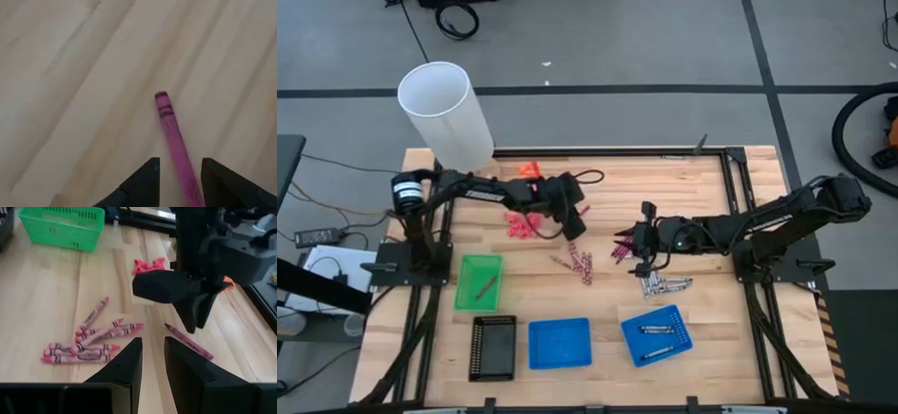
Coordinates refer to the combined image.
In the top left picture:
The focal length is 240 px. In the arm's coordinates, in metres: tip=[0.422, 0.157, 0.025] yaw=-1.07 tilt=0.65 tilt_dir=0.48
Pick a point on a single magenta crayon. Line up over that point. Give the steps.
Single magenta crayon: at (178, 149)
Where the gripper would land: (179, 174)
Offset right in the picture ≈ 0.000 m
Offset up in the picture ≈ 0.014 m
Picture right, in the arm's axes = (cos(yaw), sin(yaw)) = (cos(-1.07), sin(-1.07)) = (0.480, -0.877)
Picture up, in the arm's axes = (-sin(yaw), cos(yaw)) = (0.877, 0.480)
Move = offset right × picture right + offset up × picture up = 0.000 × (0.480, -0.877) + 0.014 × (0.877, 0.480) = (0.012, 0.007) m
New position = tip + move = (0.422, 0.157) + (0.012, 0.007) = (0.434, 0.164) m
Distance to move = √(0.012² + 0.007²) = 0.014 m
Lined up before the move (within 0.02 m)? 0.014 < 0.02, so yes
